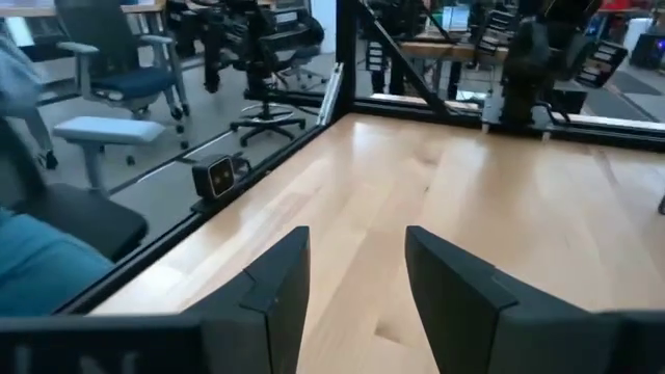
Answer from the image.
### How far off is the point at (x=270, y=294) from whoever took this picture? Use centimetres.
6.3 cm.

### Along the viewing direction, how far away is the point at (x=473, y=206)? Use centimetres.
42.3 cm.

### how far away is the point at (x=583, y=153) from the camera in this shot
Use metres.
0.577 m.

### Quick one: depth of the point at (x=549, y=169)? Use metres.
0.517 m.

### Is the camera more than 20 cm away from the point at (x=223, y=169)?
Yes.

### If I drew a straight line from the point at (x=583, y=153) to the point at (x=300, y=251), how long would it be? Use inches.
26.3 in.

